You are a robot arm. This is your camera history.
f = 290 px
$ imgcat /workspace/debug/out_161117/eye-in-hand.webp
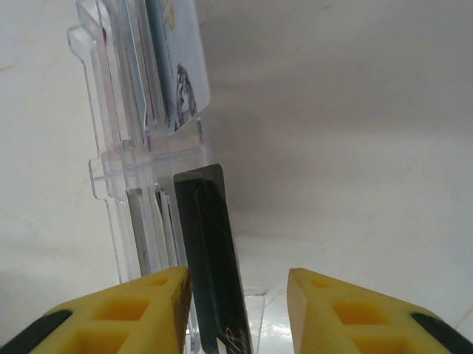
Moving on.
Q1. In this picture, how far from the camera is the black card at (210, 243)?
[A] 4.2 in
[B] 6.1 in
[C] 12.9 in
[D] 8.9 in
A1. A

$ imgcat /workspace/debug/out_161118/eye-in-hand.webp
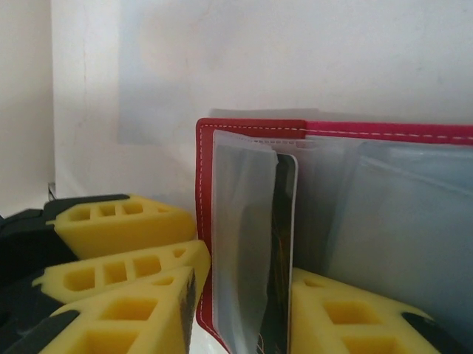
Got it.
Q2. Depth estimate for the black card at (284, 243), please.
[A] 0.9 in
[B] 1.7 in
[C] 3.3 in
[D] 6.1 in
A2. C

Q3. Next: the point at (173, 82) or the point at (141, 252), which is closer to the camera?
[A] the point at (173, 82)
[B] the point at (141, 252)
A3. B

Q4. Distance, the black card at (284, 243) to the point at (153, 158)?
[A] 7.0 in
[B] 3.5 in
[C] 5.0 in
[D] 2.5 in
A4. C

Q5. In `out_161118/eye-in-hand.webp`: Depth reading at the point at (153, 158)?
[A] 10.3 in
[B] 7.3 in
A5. B

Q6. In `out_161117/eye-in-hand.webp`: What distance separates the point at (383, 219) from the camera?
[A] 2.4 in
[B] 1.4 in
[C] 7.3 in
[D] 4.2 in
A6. C

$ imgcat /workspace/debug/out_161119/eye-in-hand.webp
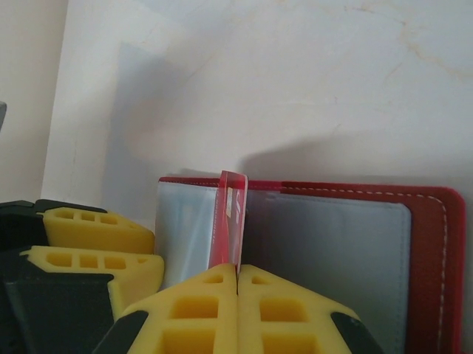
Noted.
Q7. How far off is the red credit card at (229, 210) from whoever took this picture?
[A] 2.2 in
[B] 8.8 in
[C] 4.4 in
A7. C

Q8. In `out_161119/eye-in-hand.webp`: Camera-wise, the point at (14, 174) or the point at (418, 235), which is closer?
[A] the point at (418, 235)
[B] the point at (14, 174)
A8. A

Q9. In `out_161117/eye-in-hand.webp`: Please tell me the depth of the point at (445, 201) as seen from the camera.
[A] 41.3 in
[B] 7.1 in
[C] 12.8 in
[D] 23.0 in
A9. B

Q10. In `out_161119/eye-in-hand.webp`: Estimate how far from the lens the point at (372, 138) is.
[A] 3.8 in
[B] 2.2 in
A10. A

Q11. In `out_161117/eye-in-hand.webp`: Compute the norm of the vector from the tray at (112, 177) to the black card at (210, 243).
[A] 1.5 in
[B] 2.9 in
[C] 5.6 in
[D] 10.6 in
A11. C

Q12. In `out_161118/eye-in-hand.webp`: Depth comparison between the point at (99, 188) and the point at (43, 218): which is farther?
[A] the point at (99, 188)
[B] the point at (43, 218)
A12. A

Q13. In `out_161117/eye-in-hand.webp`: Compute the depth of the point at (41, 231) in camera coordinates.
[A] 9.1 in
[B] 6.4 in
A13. A

